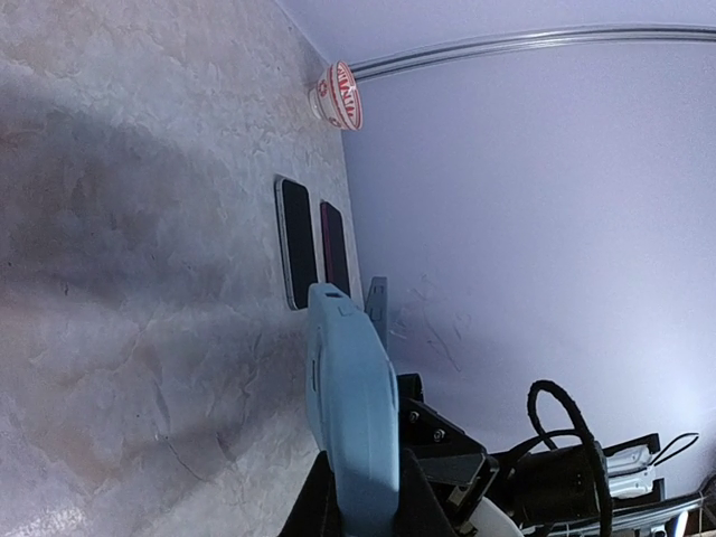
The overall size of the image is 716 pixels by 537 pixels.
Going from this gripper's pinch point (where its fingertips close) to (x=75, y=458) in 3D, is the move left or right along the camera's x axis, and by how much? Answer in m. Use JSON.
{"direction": "left", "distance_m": 0.148}

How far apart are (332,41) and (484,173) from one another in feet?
1.25

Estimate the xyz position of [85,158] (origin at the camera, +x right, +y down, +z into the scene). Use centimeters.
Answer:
(-16.0, -6.5, 18.6)

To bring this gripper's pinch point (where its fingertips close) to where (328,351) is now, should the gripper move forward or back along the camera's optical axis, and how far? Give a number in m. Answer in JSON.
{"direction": "back", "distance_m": 0.017}

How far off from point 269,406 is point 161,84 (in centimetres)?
29.3

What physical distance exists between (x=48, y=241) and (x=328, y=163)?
49.2cm

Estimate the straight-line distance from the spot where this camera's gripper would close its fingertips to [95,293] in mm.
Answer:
179

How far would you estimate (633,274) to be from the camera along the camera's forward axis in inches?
24.42

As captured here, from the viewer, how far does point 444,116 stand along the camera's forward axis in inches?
28.73

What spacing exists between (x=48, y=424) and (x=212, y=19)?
0.37 meters

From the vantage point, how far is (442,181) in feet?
2.40

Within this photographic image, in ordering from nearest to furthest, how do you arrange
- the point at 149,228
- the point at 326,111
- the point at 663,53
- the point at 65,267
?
the point at 65,267
the point at 149,228
the point at 326,111
the point at 663,53

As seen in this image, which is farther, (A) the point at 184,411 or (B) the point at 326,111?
(B) the point at 326,111

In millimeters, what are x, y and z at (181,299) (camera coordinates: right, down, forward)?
(-125, 21, 260)

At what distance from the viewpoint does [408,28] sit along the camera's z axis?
639 mm

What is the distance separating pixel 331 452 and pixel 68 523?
182mm

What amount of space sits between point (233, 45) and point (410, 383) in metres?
0.52

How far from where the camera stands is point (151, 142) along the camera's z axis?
0.799ft

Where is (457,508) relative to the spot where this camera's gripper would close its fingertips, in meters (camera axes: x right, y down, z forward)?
(0.055, 0.086, 0.099)

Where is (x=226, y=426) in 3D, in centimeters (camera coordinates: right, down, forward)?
(-10.4, 12.3, 28.2)

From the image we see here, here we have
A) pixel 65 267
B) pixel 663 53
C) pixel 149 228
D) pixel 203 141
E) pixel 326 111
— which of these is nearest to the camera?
pixel 65 267

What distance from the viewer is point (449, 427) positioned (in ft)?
0.64

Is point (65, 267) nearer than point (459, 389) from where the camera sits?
Yes

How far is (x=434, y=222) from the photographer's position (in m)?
0.73

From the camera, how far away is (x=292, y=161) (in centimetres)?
47.7

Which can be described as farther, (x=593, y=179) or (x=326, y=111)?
(x=593, y=179)

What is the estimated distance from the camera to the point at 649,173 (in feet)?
2.00
